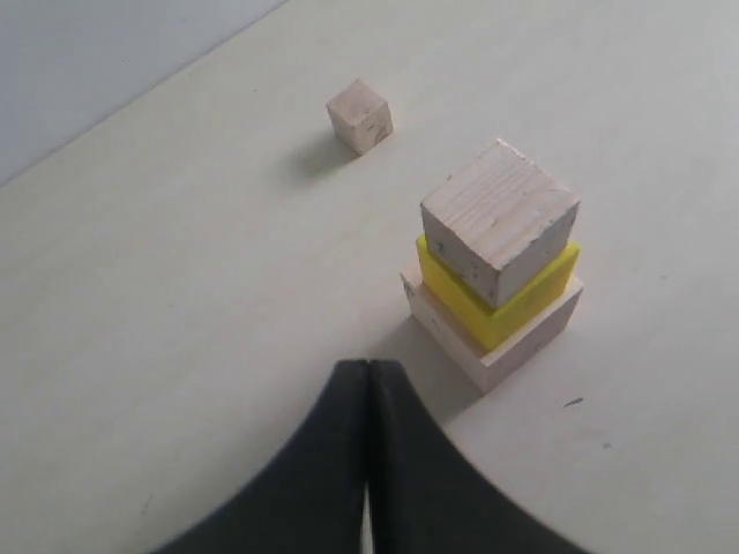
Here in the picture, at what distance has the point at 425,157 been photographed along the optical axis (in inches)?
19.69

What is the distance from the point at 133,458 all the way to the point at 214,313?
0.396 feet

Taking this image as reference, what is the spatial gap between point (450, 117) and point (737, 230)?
0.24 m

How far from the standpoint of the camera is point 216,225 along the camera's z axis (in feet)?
1.66

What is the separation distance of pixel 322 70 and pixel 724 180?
0.36 metres

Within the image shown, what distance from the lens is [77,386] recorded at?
0.46m

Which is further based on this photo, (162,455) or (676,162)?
(676,162)

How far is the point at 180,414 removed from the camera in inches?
17.04

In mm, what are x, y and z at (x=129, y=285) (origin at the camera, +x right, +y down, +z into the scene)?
(-205, 30, 493)

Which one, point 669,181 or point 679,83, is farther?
point 679,83

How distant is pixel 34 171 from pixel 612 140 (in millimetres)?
545

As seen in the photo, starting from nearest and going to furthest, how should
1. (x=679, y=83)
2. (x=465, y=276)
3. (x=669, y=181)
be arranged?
(x=465, y=276), (x=669, y=181), (x=679, y=83)

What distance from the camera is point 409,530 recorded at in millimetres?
62

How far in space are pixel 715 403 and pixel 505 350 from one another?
0.518 ft

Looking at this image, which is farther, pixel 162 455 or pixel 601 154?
pixel 601 154

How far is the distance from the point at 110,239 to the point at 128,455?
0.20 meters

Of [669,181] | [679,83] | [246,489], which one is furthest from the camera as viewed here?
[679,83]

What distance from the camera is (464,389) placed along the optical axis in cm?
40.5

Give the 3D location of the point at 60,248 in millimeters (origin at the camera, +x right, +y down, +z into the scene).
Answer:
(-280, -2, 524)

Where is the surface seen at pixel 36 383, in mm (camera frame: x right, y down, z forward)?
(-268, 107, 466)

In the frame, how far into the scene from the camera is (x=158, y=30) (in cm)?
55.6

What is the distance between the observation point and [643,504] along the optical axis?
35.6 cm

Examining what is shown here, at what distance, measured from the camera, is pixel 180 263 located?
1.621ft
